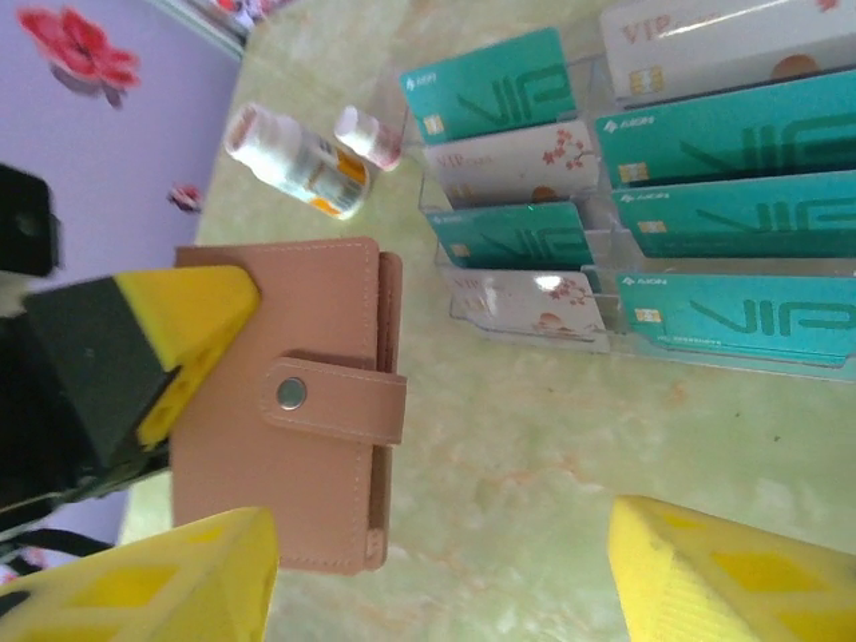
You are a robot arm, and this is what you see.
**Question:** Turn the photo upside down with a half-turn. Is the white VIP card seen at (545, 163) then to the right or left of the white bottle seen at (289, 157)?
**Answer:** Left

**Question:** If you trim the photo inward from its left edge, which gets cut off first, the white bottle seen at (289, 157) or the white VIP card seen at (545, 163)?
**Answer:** The white bottle

